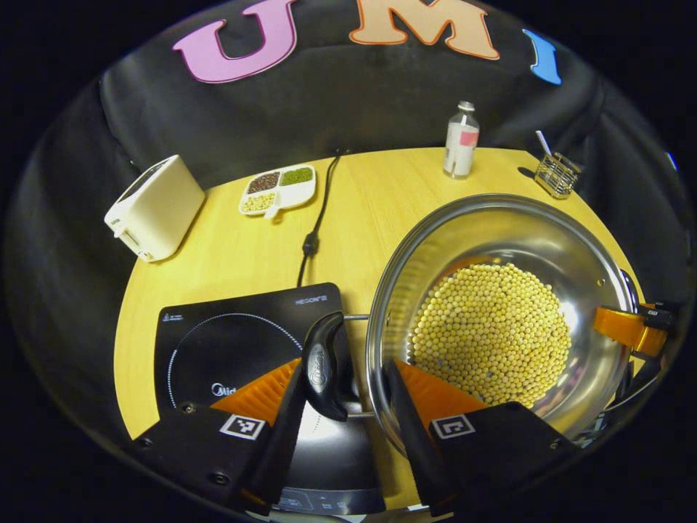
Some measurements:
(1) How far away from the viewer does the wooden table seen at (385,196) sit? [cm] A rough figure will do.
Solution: Its depth is about 38 cm.
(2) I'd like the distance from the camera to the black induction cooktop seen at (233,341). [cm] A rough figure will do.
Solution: Roughly 20 cm from the viewpoint.
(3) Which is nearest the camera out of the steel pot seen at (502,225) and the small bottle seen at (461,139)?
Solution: That's the steel pot.
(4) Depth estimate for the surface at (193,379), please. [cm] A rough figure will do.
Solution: 18 cm.
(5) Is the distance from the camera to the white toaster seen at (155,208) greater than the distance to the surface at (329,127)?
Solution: No
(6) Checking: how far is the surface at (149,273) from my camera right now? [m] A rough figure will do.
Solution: I'd estimate 0.35 m.
